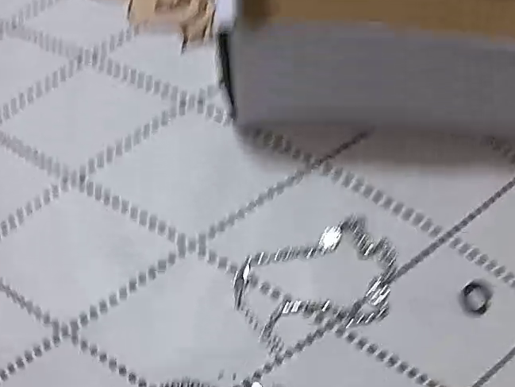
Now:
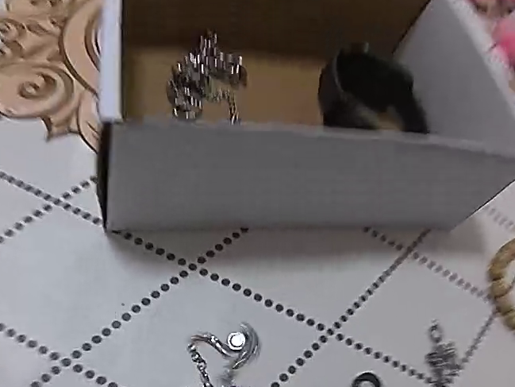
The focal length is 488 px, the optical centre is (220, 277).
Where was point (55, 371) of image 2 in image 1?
[181, 252]
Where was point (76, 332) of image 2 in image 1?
[203, 218]
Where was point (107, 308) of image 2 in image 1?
[234, 198]
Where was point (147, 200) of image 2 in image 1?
[270, 100]
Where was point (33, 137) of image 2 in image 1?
[170, 47]
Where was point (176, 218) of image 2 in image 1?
[301, 119]
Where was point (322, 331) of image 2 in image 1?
[435, 238]
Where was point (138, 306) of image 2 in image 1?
[263, 198]
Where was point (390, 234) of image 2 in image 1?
[513, 148]
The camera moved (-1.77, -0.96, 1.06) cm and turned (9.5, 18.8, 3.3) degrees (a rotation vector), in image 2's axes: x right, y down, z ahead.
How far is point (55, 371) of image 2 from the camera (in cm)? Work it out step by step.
Same point in image 1: (181, 252)
Lens distortion: too large to triangulate
Estimated depth ≈ 16.9 cm
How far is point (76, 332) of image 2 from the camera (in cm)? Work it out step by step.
Same point in image 1: (203, 218)
Lens distortion: too large to triangulate
Estimated depth ≈ 17.6 cm
